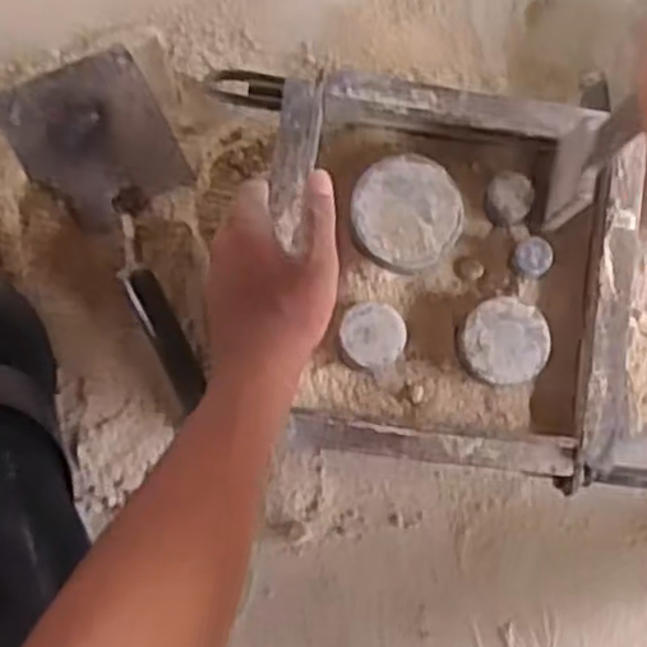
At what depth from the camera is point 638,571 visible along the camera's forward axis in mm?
662

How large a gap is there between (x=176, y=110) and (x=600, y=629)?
0.529 m

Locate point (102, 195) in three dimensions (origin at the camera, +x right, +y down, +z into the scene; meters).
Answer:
(-0.160, -0.094, 0.671)

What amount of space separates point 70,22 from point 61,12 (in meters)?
0.011

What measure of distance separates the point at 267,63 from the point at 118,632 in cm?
50.6

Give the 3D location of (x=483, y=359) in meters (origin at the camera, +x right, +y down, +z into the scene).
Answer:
(0.105, 0.024, 0.557)

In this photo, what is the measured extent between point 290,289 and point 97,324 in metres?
0.223

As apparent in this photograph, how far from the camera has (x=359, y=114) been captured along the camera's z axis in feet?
1.925

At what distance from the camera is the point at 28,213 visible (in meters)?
0.669

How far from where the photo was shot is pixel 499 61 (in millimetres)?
709

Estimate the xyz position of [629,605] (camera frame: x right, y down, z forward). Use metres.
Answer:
(0.245, 0.226, 0.658)

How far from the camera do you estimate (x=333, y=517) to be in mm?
664

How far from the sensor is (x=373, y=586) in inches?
25.98

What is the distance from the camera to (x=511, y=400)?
57.6 cm

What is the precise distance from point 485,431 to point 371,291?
122 millimetres

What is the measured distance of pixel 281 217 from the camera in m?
0.570

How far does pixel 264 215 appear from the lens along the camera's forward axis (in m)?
0.538

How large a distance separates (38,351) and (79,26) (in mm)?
265
